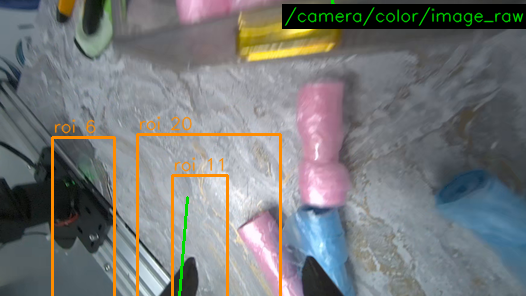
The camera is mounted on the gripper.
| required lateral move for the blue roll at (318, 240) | Right. |
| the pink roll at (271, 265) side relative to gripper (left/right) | Right. |
